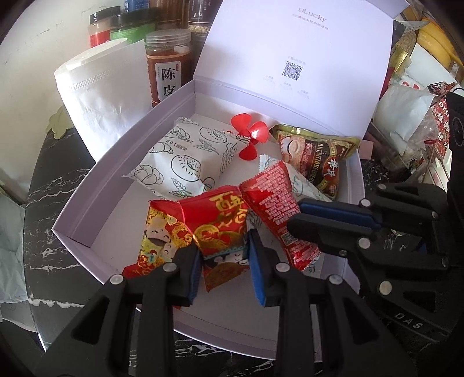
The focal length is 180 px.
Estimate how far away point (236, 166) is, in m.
0.197
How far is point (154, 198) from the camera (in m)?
0.163
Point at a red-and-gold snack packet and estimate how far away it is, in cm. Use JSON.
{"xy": [215, 216], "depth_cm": 9.8}
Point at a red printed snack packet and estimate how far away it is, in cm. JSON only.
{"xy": [266, 192], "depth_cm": 10.6}
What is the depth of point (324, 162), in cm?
16.0
